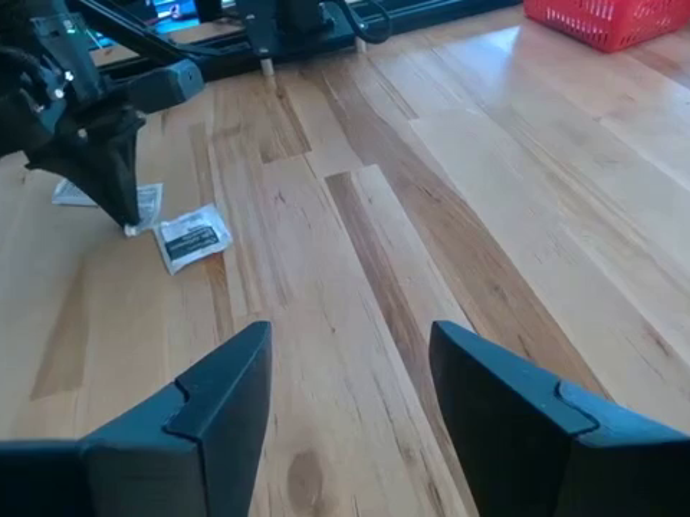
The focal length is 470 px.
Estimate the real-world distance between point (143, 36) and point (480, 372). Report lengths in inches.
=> The distance is about 20.0 inches.
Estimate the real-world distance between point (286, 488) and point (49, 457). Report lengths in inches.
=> The distance is about 8.0 inches.
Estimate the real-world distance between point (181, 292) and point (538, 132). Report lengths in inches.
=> The distance is about 11.8 inches.
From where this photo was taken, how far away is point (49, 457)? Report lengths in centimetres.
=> About 3.3 centimetres from the camera.
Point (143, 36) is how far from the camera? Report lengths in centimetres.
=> Estimated at 46.1 centimetres.
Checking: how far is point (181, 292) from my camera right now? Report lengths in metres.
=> 0.303 metres, roughly.
